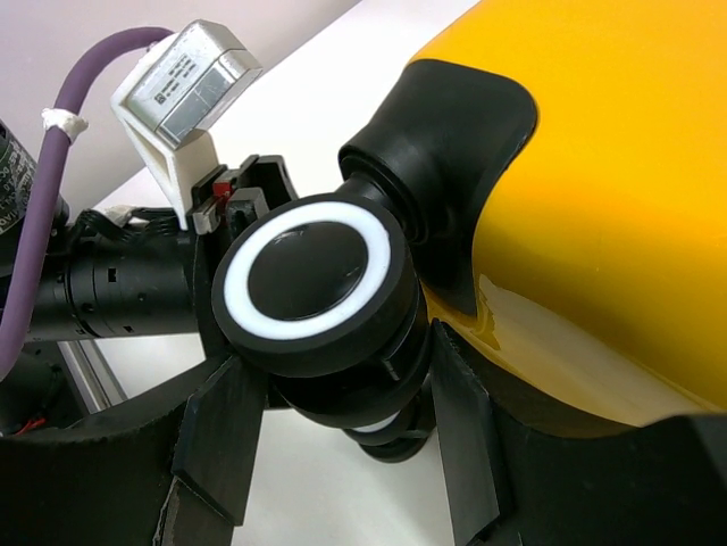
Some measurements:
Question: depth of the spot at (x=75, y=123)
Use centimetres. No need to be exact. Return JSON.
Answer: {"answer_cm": 17}

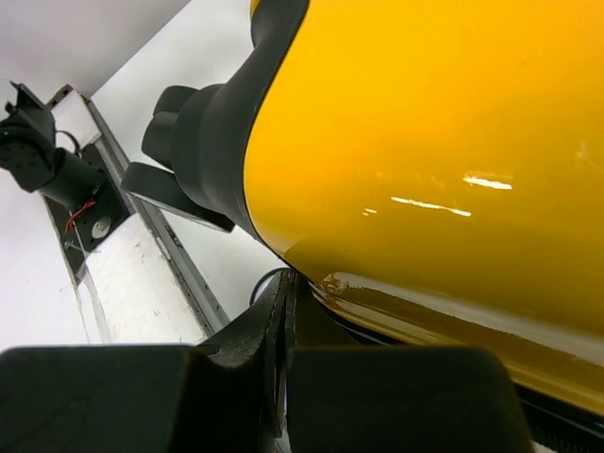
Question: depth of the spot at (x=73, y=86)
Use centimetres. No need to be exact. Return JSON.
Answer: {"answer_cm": 68}

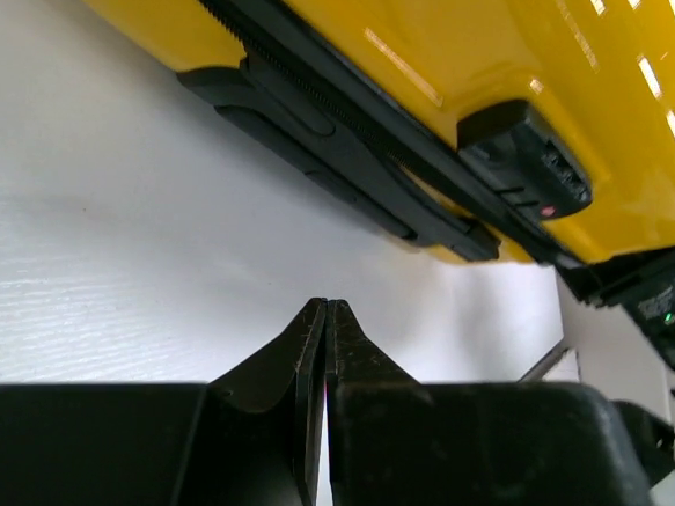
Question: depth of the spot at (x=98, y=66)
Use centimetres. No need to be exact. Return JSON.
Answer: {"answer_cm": 20}

